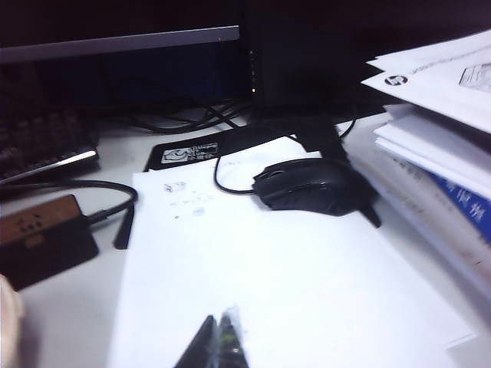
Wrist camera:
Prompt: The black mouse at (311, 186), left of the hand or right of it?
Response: Right, that's it.

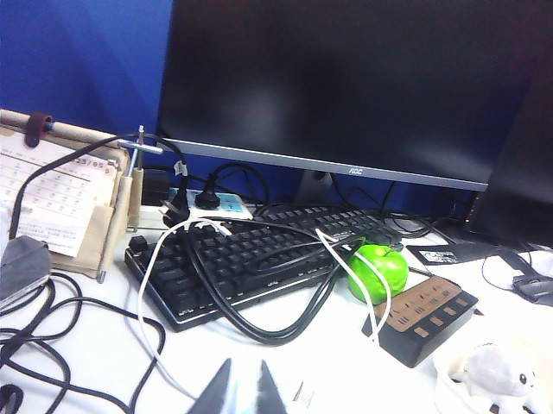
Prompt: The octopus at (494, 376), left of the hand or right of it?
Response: Right, that's it.

